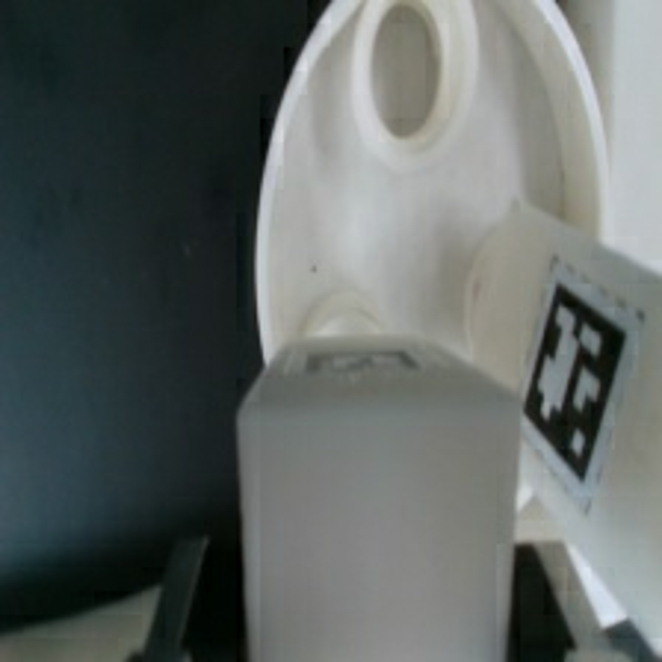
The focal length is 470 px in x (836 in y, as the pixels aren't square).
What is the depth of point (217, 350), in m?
0.163
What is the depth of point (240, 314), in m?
0.162
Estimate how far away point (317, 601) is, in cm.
6.7
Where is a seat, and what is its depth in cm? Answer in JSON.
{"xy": [332, 223], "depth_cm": 15.5}
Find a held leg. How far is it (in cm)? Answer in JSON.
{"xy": [367, 489], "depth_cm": 6.6}
